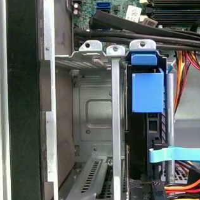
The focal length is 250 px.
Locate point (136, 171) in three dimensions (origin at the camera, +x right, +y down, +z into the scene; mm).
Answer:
(25, 49, 171)

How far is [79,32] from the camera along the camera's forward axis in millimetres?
278

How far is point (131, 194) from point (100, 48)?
97mm

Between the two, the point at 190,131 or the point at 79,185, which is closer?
the point at 79,185

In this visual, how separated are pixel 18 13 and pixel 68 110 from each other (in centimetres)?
16.4

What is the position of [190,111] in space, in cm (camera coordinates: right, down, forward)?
(11.7, 1.5, 31.4)

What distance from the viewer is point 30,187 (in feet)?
0.523

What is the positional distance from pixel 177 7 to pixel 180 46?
82 mm

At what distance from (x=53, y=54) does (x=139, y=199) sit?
105mm

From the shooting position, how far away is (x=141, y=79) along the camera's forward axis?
16.3cm

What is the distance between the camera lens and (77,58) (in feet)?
0.630

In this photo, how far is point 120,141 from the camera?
173 millimetres

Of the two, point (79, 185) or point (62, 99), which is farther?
point (62, 99)

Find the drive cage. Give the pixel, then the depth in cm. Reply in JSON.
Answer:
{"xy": [90, 120], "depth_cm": 32.6}

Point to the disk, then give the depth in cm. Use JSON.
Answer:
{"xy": [147, 92], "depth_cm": 16.3}

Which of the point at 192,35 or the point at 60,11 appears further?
the point at 60,11

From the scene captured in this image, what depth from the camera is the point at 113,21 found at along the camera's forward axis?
0.775ft

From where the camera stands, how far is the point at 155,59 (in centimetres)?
15.7

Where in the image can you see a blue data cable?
(195, 156)

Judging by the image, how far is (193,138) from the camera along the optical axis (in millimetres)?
315
